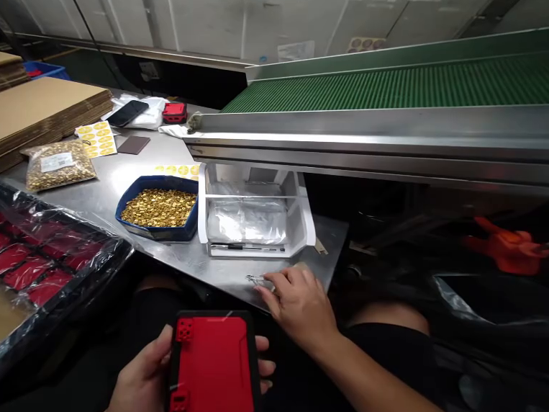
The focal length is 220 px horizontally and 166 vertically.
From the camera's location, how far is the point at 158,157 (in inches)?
23.11

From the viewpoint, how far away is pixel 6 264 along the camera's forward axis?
15.12 inches

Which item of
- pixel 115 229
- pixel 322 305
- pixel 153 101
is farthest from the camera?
pixel 153 101

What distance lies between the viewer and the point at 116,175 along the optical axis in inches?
20.45

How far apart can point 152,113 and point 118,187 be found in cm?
37.3

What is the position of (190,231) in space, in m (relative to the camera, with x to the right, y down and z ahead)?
(-0.162, 0.066, 0.411)

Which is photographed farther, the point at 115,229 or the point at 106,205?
the point at 106,205

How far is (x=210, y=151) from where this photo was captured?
428 millimetres

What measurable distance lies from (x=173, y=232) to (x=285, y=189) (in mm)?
291

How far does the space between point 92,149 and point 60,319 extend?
23.09 inches

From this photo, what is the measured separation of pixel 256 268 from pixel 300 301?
0.444 ft

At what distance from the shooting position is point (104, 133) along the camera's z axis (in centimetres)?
57.4

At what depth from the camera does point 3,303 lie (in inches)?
14.00

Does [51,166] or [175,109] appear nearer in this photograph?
[51,166]

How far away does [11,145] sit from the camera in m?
0.438

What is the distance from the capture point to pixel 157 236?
0.409m

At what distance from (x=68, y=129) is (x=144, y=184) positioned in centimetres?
46.8

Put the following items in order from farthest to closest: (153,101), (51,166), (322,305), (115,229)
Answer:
(153,101), (51,166), (115,229), (322,305)

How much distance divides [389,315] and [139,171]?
686 millimetres

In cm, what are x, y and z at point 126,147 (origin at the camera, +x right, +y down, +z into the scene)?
(-44.9, -24.0, 58.5)

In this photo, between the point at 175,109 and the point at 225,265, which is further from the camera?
the point at 175,109

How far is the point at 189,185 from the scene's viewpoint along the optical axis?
476mm

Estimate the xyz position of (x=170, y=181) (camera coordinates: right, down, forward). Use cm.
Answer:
(-23.4, -7.4, 46.4)
